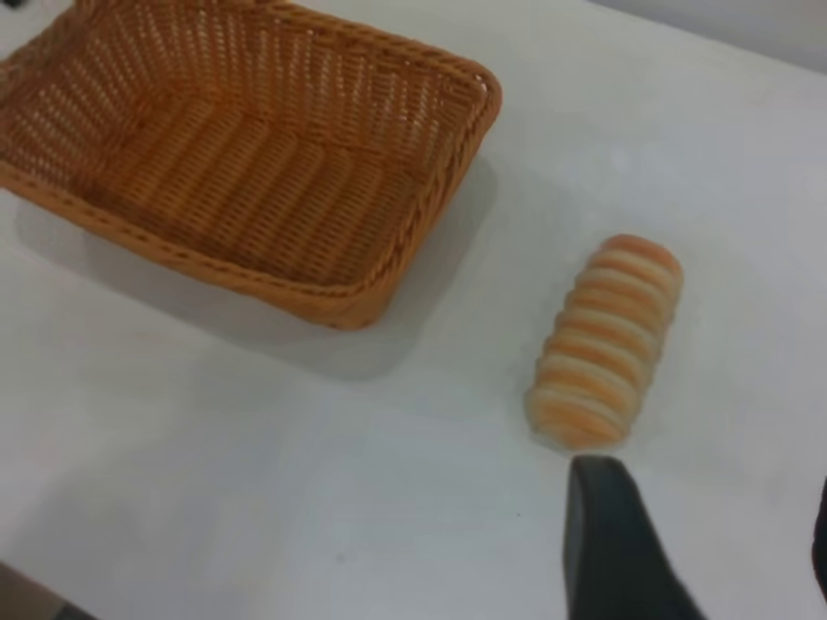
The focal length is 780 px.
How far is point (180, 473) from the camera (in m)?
0.47
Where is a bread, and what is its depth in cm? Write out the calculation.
Pixel: (606, 342)
Endpoints: (561, 449), (650, 242)
Span in the image = sqrt((650 - 561)**2 + (449 - 242)**2) = 225 px
Physical span ~ 14.4 cm
Distance from the camera = focal length * physical span / span in the image = 780 * 14.4 / 225 = 49.9 cm
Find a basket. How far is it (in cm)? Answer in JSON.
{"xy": [246, 149], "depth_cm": 58.4}
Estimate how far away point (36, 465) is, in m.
0.47
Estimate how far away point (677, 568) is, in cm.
43.5
